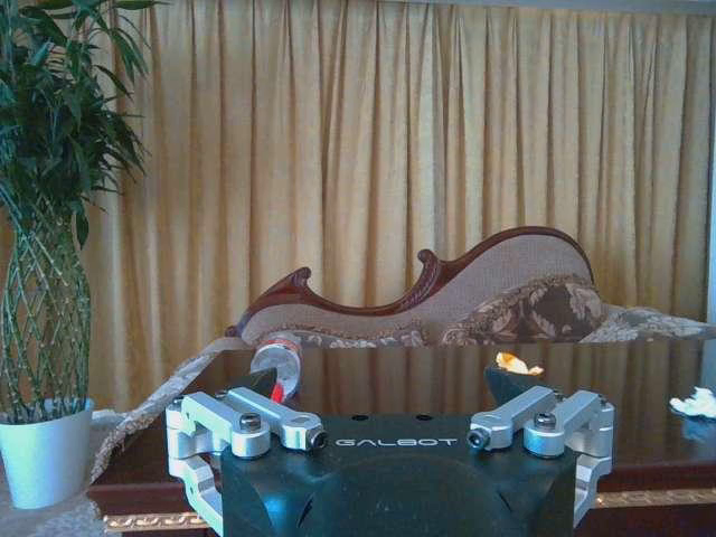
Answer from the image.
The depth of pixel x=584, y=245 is 264 cm.
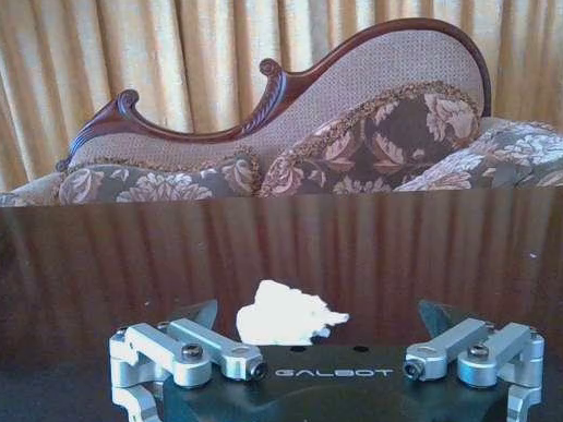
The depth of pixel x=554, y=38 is 196 cm.
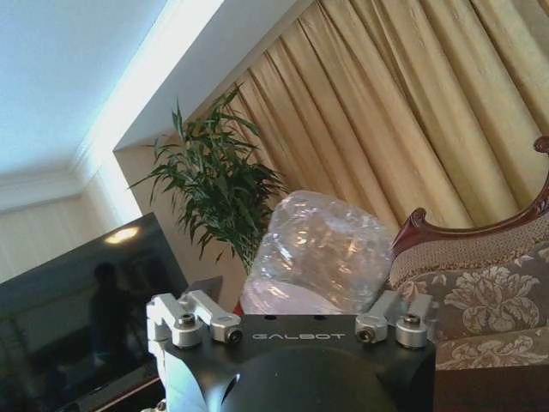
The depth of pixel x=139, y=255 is 227 cm.
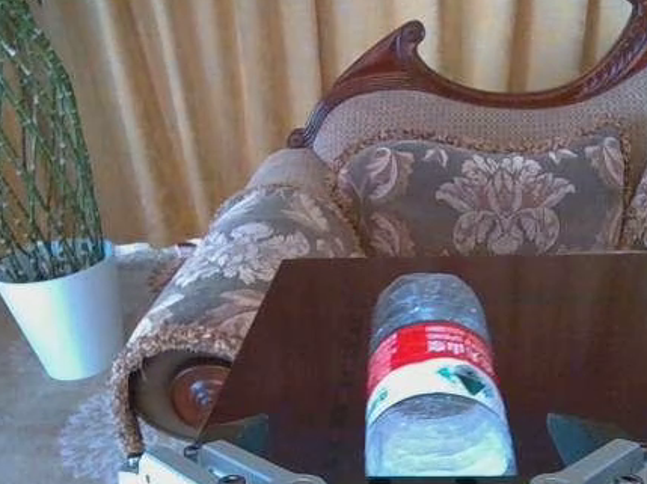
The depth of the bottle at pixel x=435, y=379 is 24 cm.
